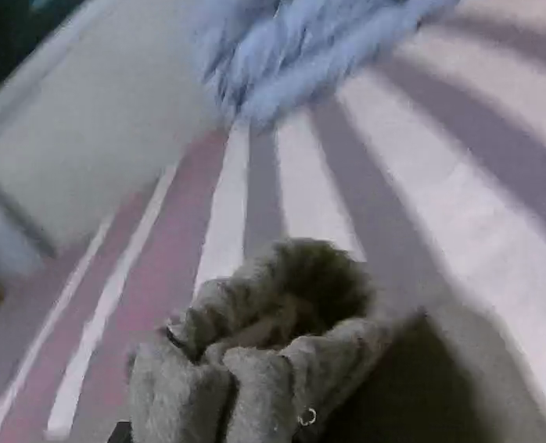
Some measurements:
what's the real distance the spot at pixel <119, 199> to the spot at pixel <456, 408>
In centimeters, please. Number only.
168.7
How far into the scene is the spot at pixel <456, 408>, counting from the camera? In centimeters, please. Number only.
23.5
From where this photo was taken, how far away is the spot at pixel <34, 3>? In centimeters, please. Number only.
165.6
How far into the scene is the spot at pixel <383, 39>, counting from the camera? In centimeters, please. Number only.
78.1
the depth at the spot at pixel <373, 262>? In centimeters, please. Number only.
37.8
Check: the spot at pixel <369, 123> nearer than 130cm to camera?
Yes.
